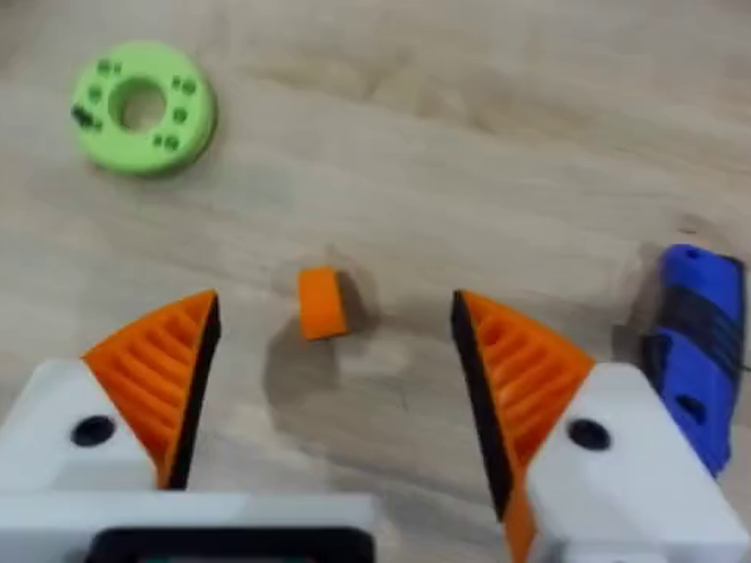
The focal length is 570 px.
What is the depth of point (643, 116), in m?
0.363
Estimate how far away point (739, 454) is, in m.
0.342
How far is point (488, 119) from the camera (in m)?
0.368
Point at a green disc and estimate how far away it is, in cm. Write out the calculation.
Position in the image: (155, 149)
Edge pixels: (72, 107), (213, 107)
Span in the image = 213 - 72 = 141 px
Physical span ≈ 8.9 cm
Depth = focal length * physical span / span in the image = 570 * 8.9 / 141 = 36.0 cm
